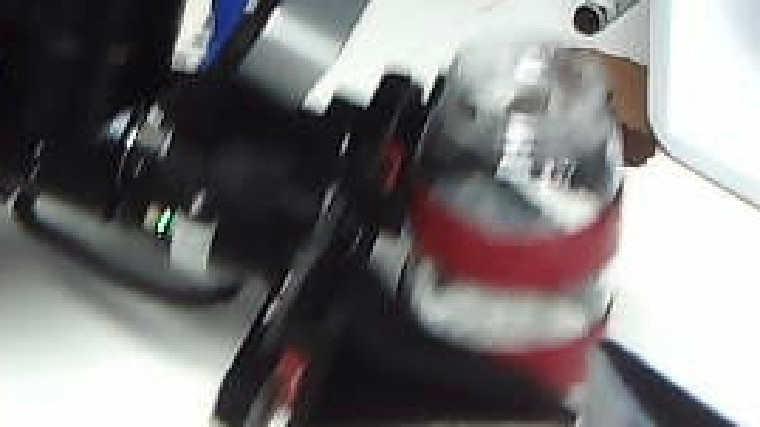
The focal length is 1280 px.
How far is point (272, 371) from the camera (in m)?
0.360
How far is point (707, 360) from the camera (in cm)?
49.8
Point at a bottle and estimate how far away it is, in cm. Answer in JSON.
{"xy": [515, 168], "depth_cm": 36.6}
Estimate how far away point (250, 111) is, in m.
0.398
